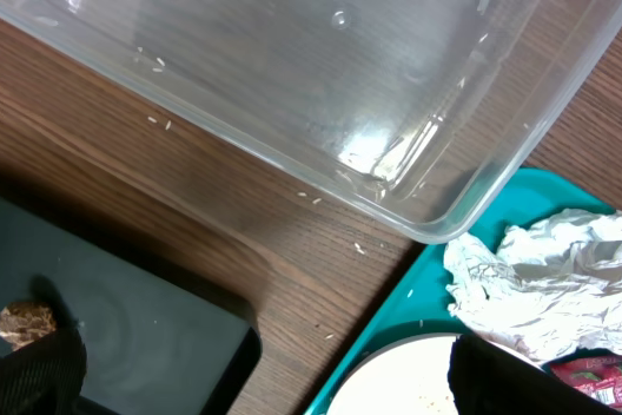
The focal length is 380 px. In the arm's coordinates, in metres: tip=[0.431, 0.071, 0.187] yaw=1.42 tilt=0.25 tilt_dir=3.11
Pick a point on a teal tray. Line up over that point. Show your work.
Teal tray: pixel (538, 193)
Going straight down, the gripper lands at: (274, 204)
Error right in the image: about 0.184 m
Error up in the image: about 0.012 m
Image right, in the arm's axes = (cos(yaw), sin(yaw)) = (cos(1.42), sin(1.42)) = (0.150, 0.989)
Image up, in the arm's axes = (-sin(yaw), cos(yaw)) = (-0.989, 0.150)
Move = error right * image right + error up * image up = 0.184 * (0.150, 0.989) + 0.012 * (-0.989, 0.150) = (0.016, 0.184) m
Target = tip + move = (0.431, 0.071) + (0.016, 0.184) = (0.447, 0.255) m
Distance to move = sqrt(0.016^2 + 0.184^2) = 0.185 m
Lined up to begin with (within 0.02 m)? 0.185 >= 0.02, so no
